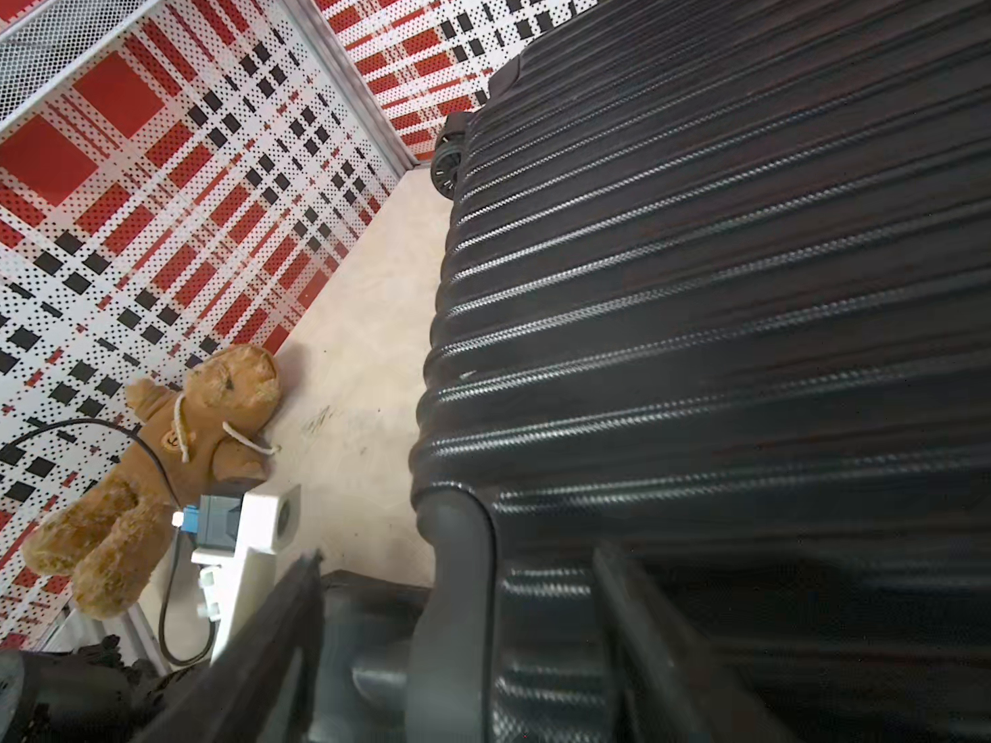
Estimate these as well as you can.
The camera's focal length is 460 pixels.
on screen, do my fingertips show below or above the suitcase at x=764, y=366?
below
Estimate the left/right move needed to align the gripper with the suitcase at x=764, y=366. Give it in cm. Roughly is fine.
9 to the right
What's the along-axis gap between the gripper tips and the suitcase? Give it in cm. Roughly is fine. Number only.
5
